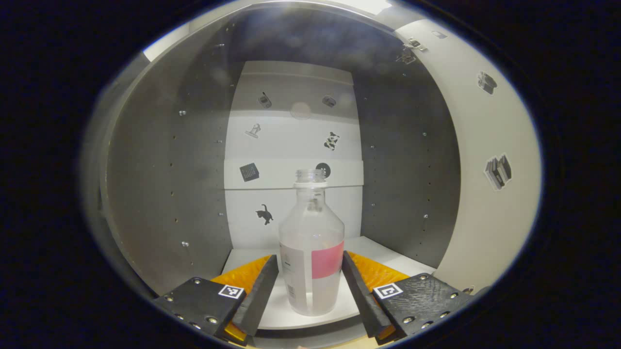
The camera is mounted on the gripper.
Range to pixel column 292, row 156? A rough figure will do. Tell me briefly.

Around 0.38 m.

So how far is pixel column 292, row 156 from pixel column 344, row 289? A rough figure will do. Tell me briefly.

0.35 m

At what distance from the camera does the bottle at column 311, row 252 appear? A rough figure will do. Tell me briefly.

0.11 m from the camera.

Give me the direct distance from pixel column 222, row 235 to the bottle at column 311, row 252. A rough figure will do. Tell me briefly.

I get 0.26 m.

From the camera, how far is pixel column 257, row 199? A rough figure will do. Tell me briefly.

0.35 m, roughly.

